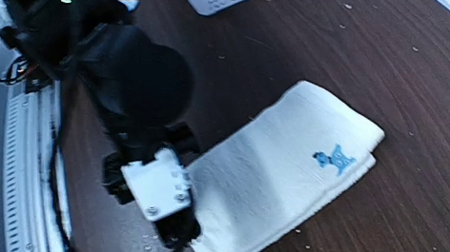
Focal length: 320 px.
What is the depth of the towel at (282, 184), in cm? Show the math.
Real span ≈ 13.6 cm
Endpoints: (241, 129), (307, 217)
Span in the image = √((307 - 241)² + (217 - 129)²) = 110 px
Depth = focal length · real span / span in the image = 320 · 13.6 / 110 = 39.6 cm
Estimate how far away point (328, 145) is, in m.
0.376
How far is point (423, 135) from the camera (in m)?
0.373
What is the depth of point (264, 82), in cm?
45.4
